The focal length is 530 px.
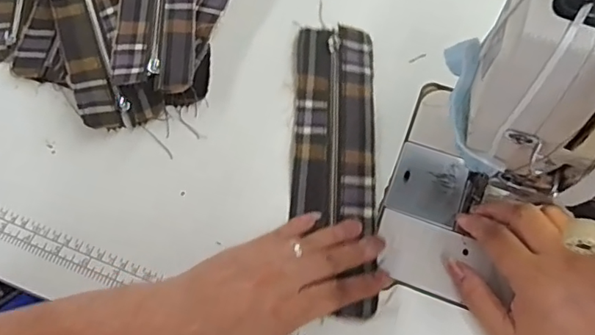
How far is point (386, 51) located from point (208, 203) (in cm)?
21.2

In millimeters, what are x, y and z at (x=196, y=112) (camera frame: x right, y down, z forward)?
(-87, -48, 455)

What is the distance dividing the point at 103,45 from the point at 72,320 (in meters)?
0.25

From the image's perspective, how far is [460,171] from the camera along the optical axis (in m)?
0.43

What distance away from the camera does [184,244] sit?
1.329ft

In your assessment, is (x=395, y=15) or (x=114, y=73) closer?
(x=114, y=73)

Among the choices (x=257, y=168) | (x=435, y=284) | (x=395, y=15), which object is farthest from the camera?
(x=395, y=15)

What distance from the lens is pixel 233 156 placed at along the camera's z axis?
1.438ft

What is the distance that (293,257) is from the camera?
367mm

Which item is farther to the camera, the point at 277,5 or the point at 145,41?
the point at 277,5

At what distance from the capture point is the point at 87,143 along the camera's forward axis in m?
0.44

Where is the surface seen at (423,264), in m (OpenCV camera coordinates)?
(0.095, 0.073, 0.400)

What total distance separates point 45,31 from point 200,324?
319 millimetres

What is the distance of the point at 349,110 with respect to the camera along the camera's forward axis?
45.6 cm

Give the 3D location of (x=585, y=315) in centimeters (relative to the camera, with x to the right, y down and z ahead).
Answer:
(17.5, 9.0, 32.5)

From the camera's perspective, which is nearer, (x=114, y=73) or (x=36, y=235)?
(x=36, y=235)

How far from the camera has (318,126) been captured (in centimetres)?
44.8

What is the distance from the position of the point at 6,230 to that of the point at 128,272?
10.4cm

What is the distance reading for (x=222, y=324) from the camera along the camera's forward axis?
1.074 ft

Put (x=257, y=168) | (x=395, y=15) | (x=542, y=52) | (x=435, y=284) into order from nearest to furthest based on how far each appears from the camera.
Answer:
(x=542, y=52)
(x=435, y=284)
(x=257, y=168)
(x=395, y=15)

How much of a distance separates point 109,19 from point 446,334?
38.4 centimetres

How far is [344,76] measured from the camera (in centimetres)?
47.1

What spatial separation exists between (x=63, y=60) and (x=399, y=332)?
356 millimetres
